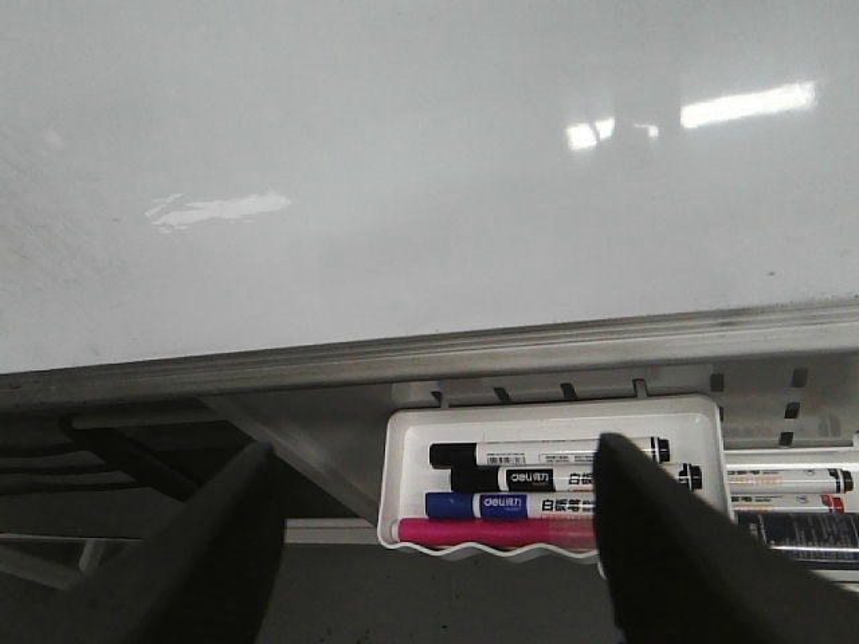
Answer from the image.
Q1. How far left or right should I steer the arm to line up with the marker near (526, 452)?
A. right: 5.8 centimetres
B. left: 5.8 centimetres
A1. A

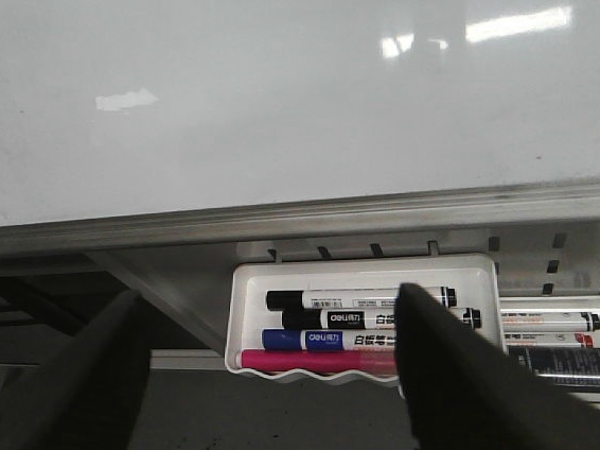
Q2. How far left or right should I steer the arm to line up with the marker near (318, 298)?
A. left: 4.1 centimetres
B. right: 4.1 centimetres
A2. B

